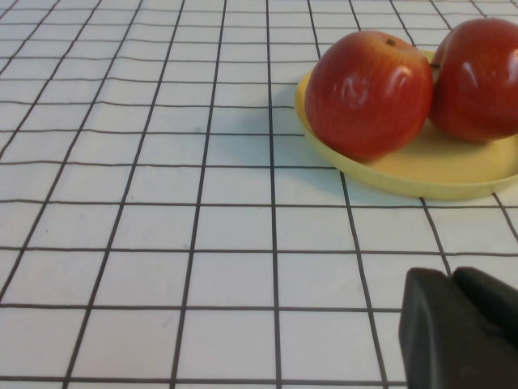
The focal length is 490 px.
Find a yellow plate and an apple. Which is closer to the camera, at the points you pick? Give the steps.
Yellow plate: pixel (438, 168), depth ≈ 33.9 cm
Apple: pixel (369, 89), depth ≈ 29.4 cm
Compare the depths: 29.4 < 33.9
Closer to the camera: apple
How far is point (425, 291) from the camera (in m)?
0.098
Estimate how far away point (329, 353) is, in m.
0.236
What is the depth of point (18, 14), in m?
0.548
